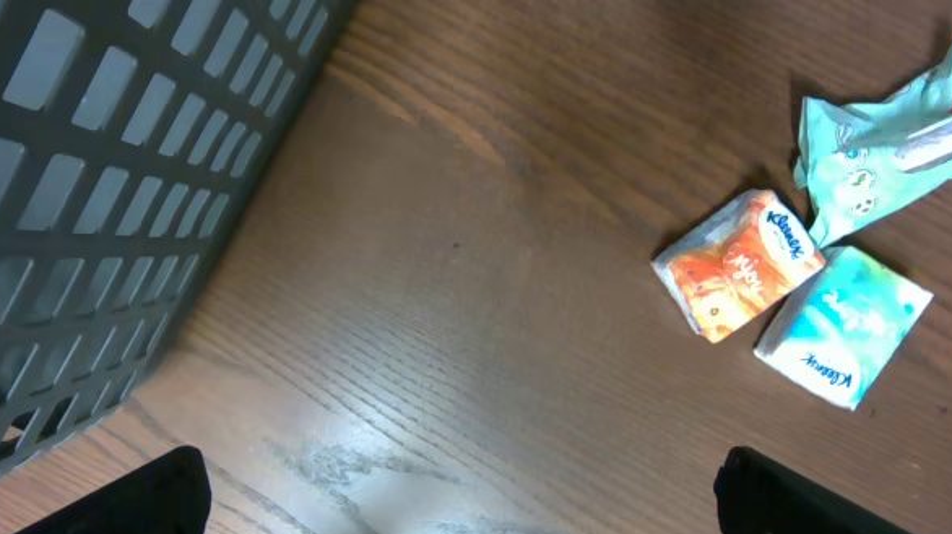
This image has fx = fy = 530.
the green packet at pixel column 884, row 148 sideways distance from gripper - Right by 21 cm
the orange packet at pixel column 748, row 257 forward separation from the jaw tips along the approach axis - 18 cm
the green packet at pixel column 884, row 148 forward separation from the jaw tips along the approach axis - 20 cm
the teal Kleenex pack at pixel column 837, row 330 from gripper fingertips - 27 cm
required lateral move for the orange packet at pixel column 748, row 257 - Right
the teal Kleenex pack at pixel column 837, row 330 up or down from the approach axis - Down
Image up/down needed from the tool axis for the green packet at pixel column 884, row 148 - Up
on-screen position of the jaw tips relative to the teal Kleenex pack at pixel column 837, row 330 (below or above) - Below
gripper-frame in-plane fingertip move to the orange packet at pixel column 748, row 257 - Right by 15 cm, then down by 3 cm
